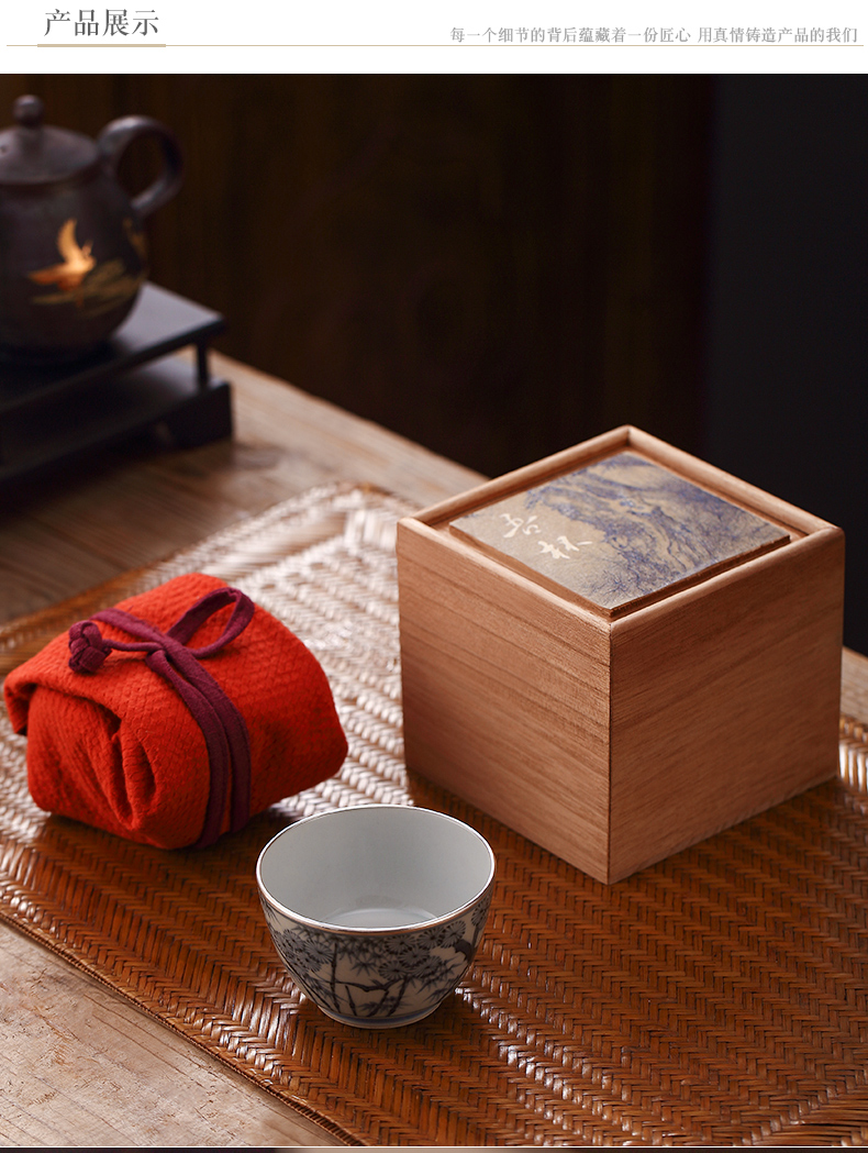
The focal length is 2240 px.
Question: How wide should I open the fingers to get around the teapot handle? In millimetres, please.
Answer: 44 mm

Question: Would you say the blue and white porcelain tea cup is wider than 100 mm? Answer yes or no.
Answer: No

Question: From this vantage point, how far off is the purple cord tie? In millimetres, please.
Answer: 765 mm

